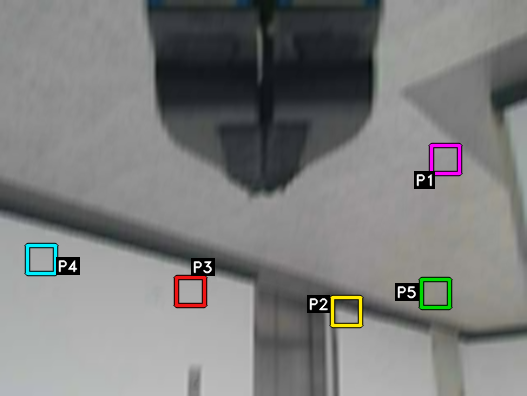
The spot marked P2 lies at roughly 533 centimeters from the camera.
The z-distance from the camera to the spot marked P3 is 383 centimeters.
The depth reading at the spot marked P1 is 248 centimeters.
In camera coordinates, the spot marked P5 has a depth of 496 centimeters.
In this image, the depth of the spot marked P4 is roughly 306 centimeters.
